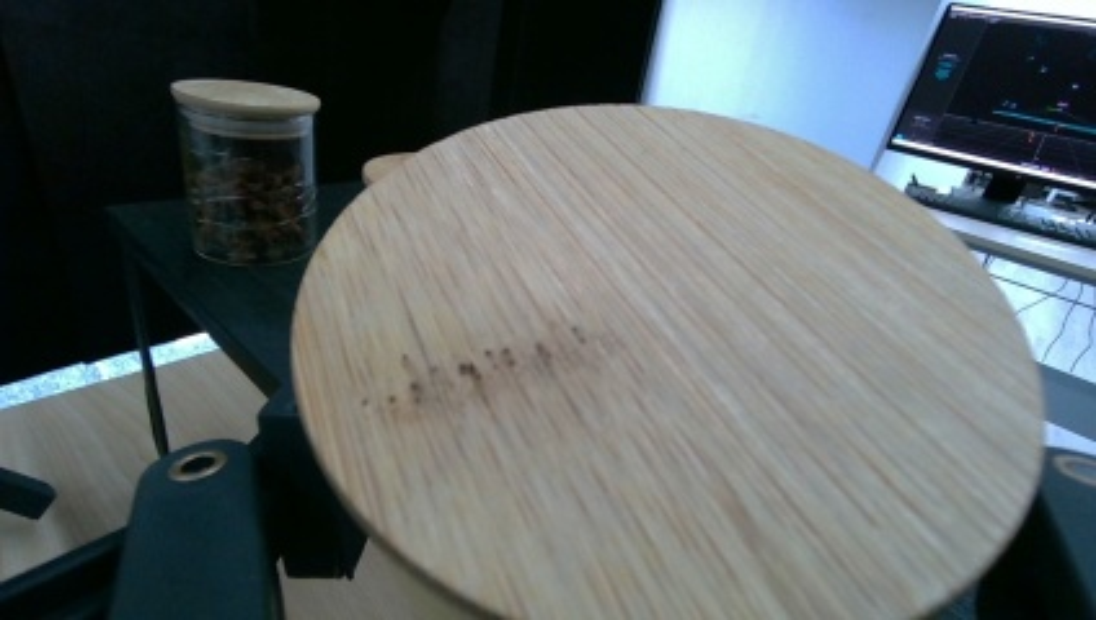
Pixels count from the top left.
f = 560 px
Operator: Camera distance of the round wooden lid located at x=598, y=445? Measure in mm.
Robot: 52 mm
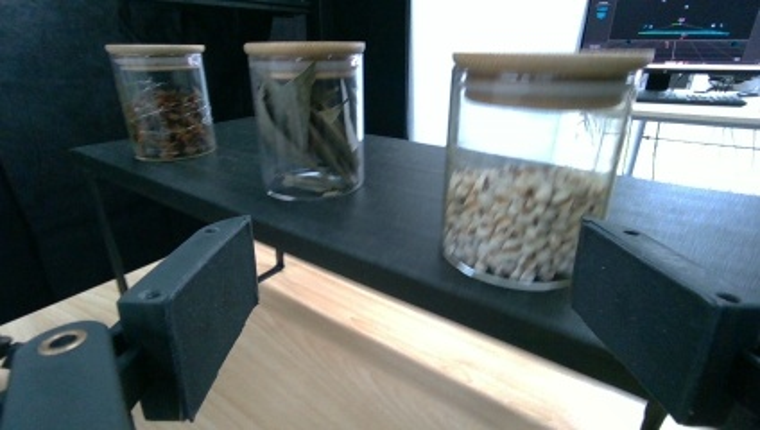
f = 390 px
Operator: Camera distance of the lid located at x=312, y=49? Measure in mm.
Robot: 196 mm
